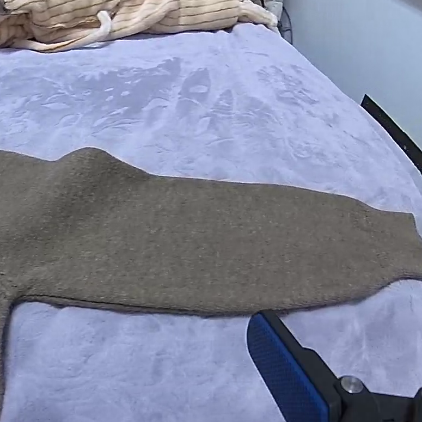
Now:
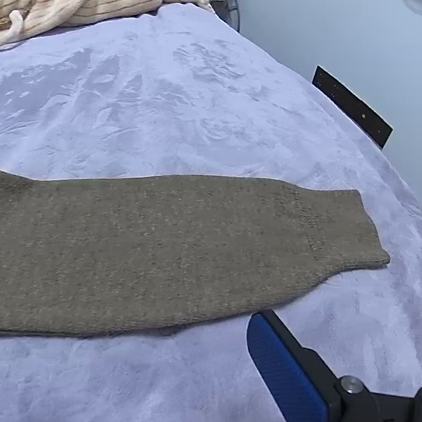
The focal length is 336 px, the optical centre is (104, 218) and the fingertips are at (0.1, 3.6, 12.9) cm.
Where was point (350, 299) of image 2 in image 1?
[406, 301]
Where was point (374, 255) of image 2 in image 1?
out of view
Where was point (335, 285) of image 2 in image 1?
[395, 289]
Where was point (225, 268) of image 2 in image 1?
[317, 266]
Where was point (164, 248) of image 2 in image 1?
[270, 245]
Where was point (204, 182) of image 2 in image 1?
[297, 193]
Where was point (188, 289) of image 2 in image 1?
[291, 280]
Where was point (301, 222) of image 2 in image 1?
[371, 235]
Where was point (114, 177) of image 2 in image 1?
[222, 180]
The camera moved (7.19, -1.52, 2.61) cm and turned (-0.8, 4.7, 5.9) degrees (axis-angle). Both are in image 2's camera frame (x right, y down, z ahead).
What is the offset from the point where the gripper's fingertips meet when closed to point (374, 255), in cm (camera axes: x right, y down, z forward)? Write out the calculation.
In image 1: out of view, so can't triangulate
Estimated depth: about 20.0 cm
Right of the camera: about 21.3 cm
Down from the camera: about 3.0 cm
Offset = (right, down, depth) - fingertips = (21.3, 3.0, 20.0) - (0.1, 3.6, 12.9) = (21.2, -0.6, 7.1) cm
Would the fingertips close on that exact spot? no
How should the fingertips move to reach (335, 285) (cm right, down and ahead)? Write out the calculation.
In image 1: (395, 289)
Lens distortion: large, but it mostly cancels out here
Corrected for the turn = (395, 289) rotated by (0.8, -4.7, -5.9) degrees = (354, 253)
Shift in y = 253 - 285 = -32 px
Pixels from centre = 253 - 218 = 35 px
Depth = (focal length * move down - pixels from centre * move ahead) / shift = (336 * (-1.52) - 35 * 2.61) / (-32) = (-510.72 - 91.35) / (-32) = -602.07 / (-32) = 18.8 cm
Right of the camera: about 16.0 cm
Down from the camera: about 4.7 cm
Offset = (right, down, depth) - fingertips = (16.0, 4.7, 18.8) - (0.1, 3.6, 12.9) = (15.9, 1.1, 5.9) cm
Would the fingertips close on that exact spot? no
